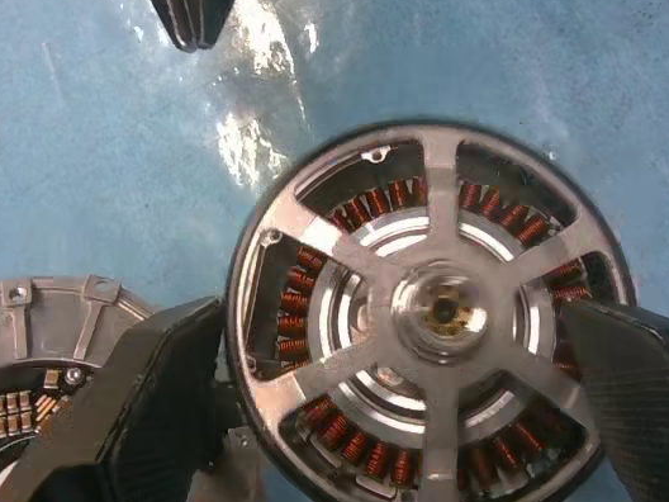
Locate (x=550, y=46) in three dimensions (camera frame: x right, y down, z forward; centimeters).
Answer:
(7.0, -6.7, 16.4)

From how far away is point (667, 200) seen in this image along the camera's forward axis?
0.14m

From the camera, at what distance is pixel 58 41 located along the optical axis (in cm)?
20.8

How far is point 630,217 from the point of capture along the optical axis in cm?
14.3

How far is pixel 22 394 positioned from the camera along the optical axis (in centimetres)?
10.0

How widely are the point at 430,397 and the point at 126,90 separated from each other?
0.542 feet

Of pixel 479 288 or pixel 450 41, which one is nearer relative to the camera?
pixel 479 288

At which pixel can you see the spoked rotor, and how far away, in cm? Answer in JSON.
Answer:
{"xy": [432, 330], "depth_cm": 10.1}

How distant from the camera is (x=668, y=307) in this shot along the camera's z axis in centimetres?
13.3

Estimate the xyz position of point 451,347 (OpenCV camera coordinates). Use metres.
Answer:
(0.024, 0.020, 0.100)

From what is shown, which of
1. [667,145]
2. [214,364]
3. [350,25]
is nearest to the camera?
[214,364]

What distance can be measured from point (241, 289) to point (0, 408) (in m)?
0.05

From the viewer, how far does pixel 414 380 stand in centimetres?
10.0

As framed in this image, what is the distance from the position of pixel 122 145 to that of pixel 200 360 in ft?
0.42

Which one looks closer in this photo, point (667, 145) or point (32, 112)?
point (667, 145)

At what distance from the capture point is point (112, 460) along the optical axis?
2.29 inches

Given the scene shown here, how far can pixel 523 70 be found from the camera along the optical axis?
0.16 metres

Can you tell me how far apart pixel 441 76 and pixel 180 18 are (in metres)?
0.09
